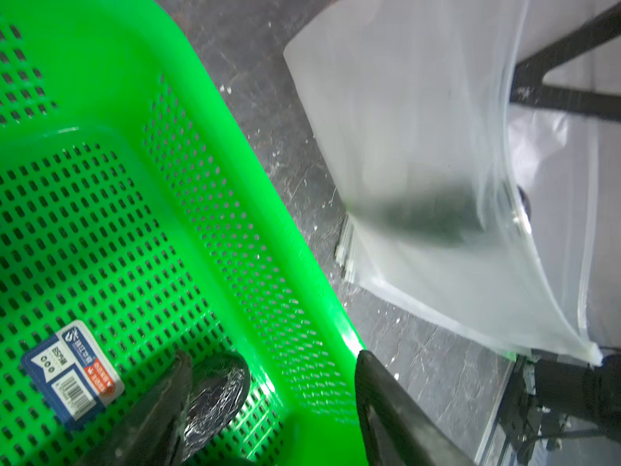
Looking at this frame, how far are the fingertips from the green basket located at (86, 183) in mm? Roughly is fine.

183

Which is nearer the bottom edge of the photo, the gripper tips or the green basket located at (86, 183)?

the gripper tips

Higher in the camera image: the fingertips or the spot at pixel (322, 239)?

the spot at pixel (322, 239)

